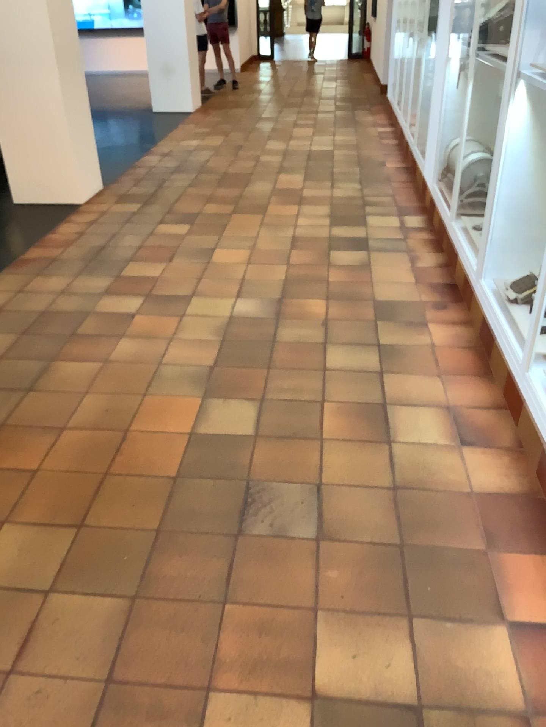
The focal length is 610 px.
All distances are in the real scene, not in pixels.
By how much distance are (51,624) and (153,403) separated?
1.04 meters

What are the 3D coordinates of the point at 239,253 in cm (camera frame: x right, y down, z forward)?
(-22, -68, 400)

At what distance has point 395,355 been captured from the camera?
9.33 feet

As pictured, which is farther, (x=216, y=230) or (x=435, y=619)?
(x=216, y=230)

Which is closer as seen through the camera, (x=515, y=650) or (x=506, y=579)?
(x=515, y=650)

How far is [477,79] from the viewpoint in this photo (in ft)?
11.3

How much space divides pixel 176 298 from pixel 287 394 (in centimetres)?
113

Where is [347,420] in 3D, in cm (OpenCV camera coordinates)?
(30, 26, 240)

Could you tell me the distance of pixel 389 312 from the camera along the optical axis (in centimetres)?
323

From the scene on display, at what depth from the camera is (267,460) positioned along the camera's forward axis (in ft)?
7.25

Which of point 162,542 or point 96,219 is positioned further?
point 96,219

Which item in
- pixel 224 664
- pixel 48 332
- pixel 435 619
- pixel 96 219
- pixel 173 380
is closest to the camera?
pixel 224 664

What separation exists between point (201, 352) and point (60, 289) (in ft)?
3.92

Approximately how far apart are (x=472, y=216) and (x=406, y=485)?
87.9 inches

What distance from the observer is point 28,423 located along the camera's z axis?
2.41 meters

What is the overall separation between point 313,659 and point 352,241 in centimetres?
306

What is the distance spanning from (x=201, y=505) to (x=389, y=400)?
0.93m

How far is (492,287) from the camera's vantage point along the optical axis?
3.01m

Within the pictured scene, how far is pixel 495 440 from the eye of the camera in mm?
2283

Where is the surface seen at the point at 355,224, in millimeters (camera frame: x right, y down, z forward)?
(611, -959, 4445)

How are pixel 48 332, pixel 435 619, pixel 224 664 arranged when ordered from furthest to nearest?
pixel 48 332, pixel 435 619, pixel 224 664

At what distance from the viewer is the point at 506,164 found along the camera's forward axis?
9.28 feet

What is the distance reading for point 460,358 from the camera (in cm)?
281
